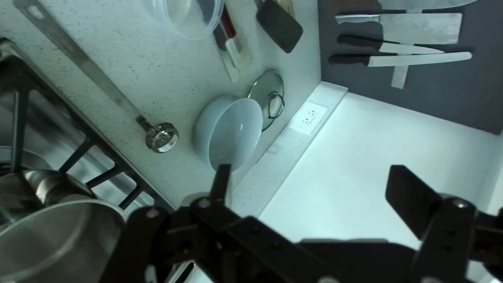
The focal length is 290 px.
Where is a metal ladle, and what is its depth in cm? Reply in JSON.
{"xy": [161, 140], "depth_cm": 49.7}
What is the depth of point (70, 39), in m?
0.359
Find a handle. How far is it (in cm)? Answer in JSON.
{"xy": [344, 59], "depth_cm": 88.0}
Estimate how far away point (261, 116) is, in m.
0.665
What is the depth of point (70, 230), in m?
0.371
